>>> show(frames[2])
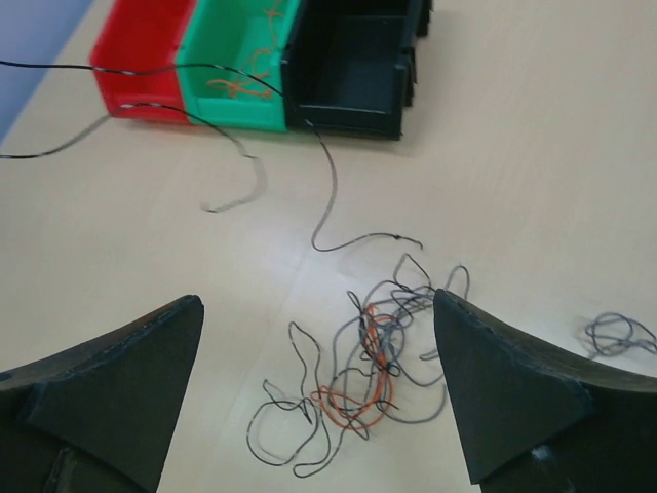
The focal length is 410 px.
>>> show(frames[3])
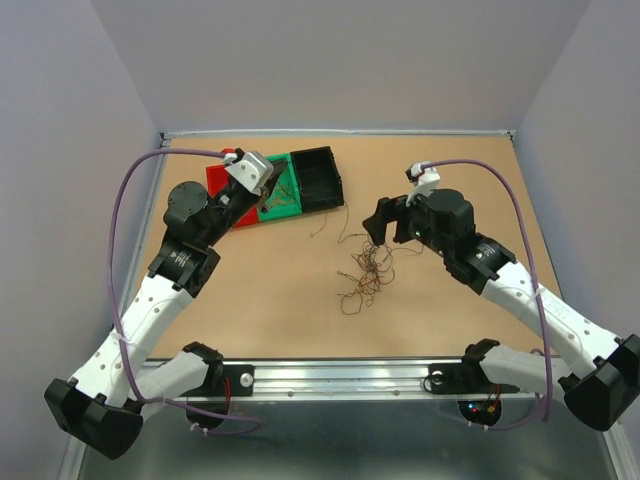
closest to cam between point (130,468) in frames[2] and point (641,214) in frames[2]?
point (130,468) in frames[2]
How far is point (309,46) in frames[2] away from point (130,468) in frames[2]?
40.7 cm
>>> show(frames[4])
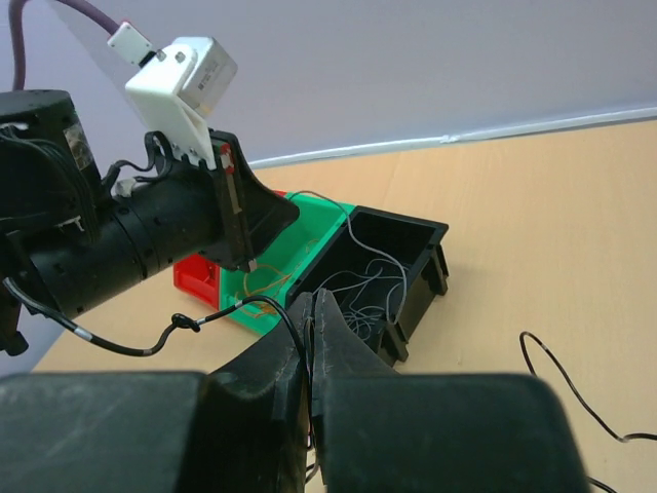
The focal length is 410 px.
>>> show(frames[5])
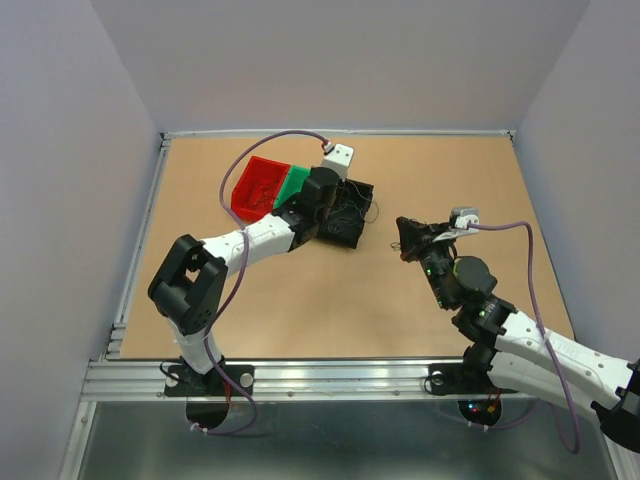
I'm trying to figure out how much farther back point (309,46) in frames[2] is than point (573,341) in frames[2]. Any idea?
8.8 cm
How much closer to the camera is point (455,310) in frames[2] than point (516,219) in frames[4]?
36.0 cm
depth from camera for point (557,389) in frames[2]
6.7 cm
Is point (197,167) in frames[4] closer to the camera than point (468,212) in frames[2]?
yes
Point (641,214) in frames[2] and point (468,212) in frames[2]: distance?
13.8 cm
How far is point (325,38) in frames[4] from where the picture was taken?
60.7 cm
